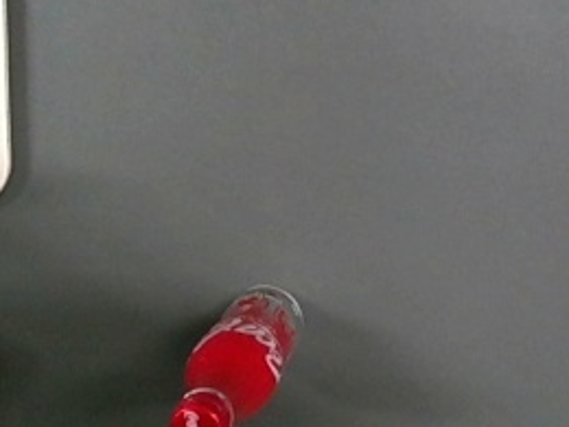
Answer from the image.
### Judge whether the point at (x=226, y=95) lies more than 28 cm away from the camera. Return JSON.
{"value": true}

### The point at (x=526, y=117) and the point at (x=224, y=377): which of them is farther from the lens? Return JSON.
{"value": "point at (x=526, y=117)"}

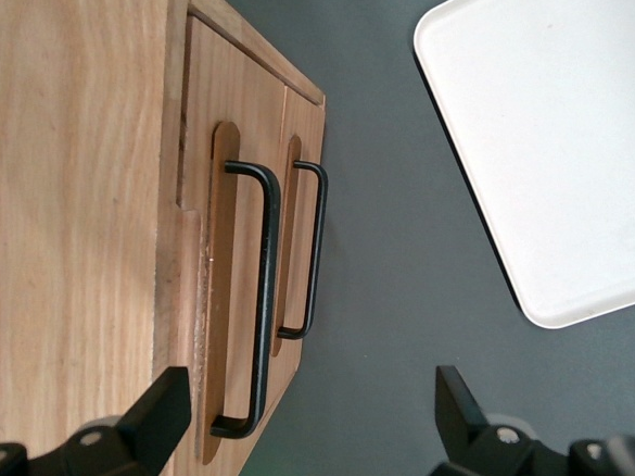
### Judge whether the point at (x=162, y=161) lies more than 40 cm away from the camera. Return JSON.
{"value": false}

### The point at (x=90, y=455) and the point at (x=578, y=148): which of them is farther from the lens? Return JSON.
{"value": "point at (x=578, y=148)"}

